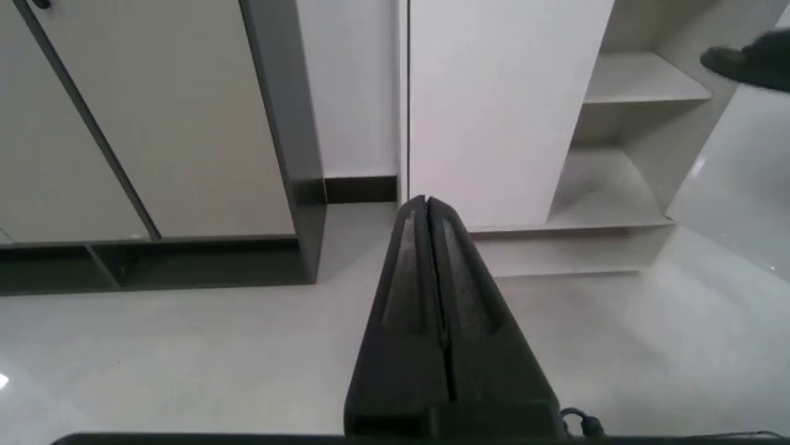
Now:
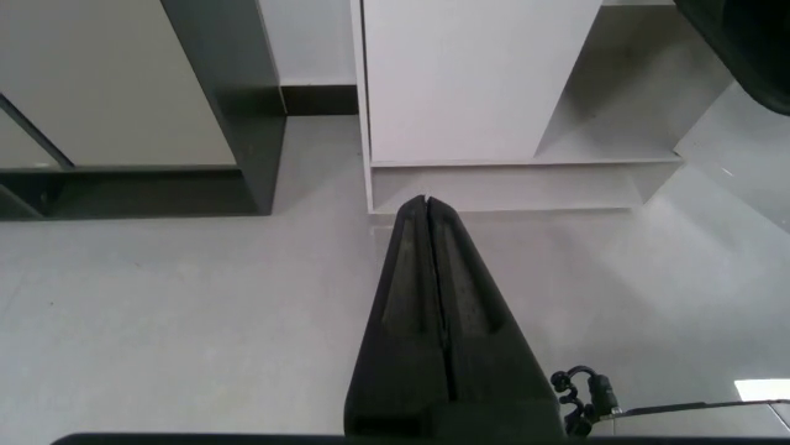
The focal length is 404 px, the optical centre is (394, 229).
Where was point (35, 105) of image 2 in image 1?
[146, 186]
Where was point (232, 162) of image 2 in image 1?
[292, 231]
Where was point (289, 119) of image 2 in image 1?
[329, 206]
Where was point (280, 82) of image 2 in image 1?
[324, 174]
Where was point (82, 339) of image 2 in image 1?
[144, 394]
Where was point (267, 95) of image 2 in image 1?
[313, 185]
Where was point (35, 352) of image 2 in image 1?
[101, 407]
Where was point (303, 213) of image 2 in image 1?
[344, 281]
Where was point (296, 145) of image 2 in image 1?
[337, 226]
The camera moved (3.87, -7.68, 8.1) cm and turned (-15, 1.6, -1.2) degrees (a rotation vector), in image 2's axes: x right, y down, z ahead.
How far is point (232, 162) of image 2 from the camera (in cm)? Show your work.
In image 1: (292, 231)
Lens distortion: small
Corrected for the turn = (292, 231) rotated by (15, -1.6, 1.2) degrees = (277, 120)
Shift in x = 277 - 232 = 45 px
Pixels from centre = 277 - 394 = -117 px
Depth = (focal length · move right - pixels from centre · move ahead) / shift = (404 · 3.87 - (-117) · 8.1) / 45 = (1563.48 - (-947.7)) / 45 = 2511.18 / 45 = 55.8 cm
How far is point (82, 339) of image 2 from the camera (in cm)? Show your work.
In image 1: (144, 394)
Lens distortion: small
Corrected for the turn = (144, 394) rotated by (15, -1.6, 1.2) degrees = (143, 277)
Shift in y = 277 - 339 = -62 px
Pixels from centre = 277 - 229 = 48 px
Depth = (focal length · move down - pixels from centre · move ahead) / shift = (404 · (-7.68) - 48 · 8.1) / (-62) = (-3102.72 - 388.8) / (-62) = -3491.52 / (-62) = 56.3 cm
